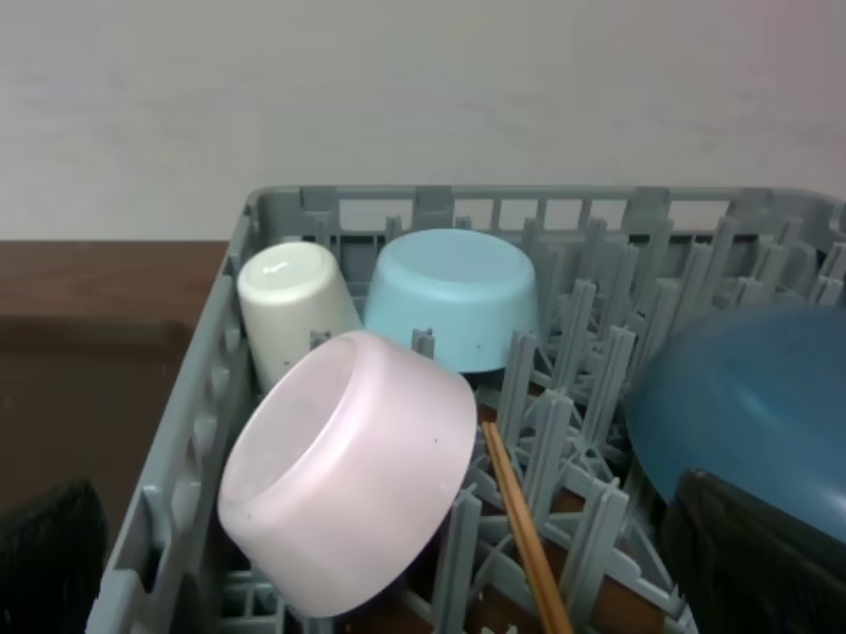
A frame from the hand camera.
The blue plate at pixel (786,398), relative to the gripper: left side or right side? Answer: right
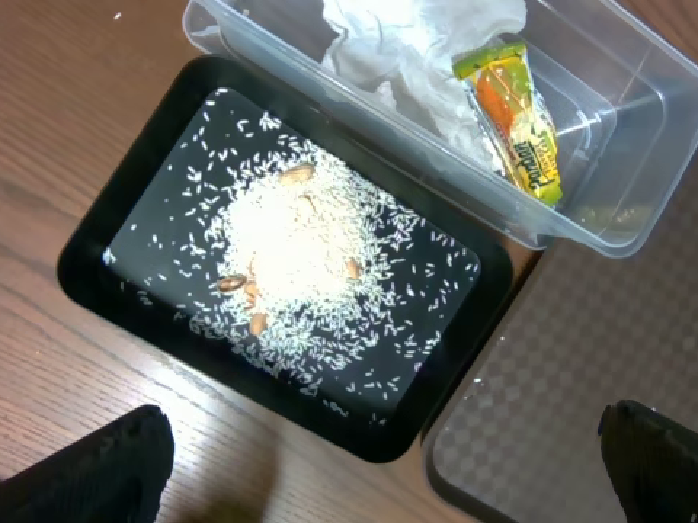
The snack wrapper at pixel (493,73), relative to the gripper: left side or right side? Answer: right
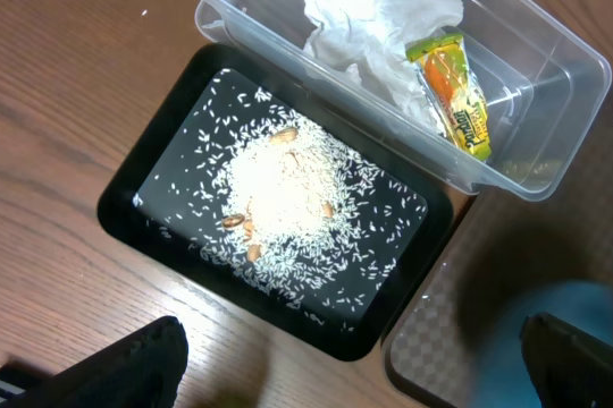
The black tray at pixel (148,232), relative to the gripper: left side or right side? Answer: left
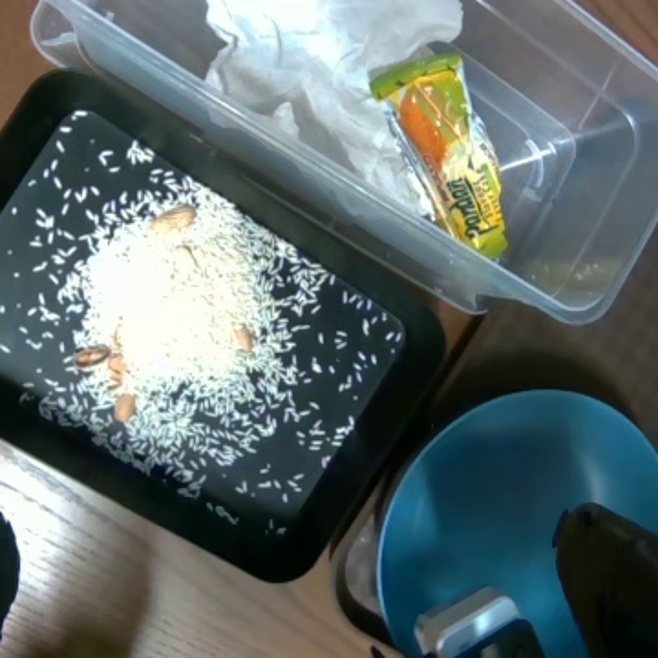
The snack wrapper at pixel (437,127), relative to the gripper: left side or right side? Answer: right
